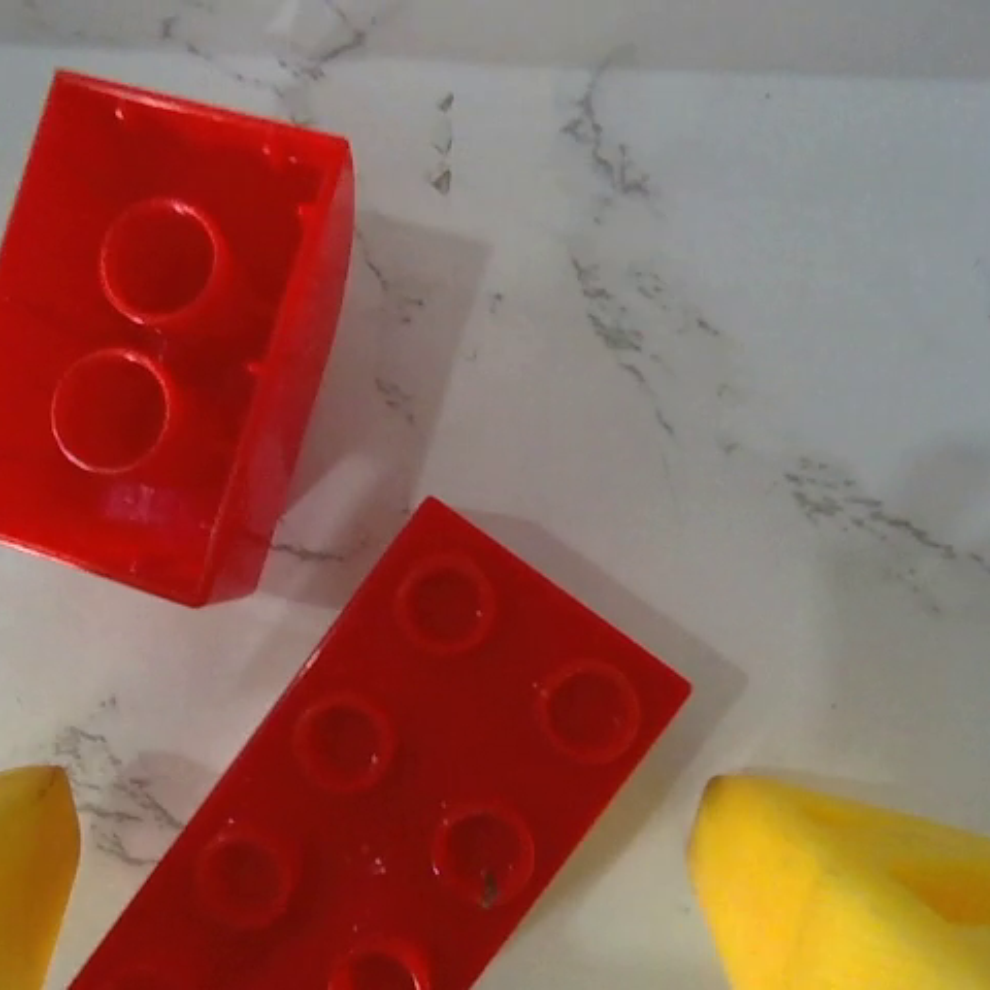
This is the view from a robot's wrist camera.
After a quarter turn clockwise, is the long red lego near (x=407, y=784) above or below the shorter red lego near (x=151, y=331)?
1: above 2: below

2: below

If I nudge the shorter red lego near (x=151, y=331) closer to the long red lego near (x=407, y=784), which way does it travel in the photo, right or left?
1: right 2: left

1: right

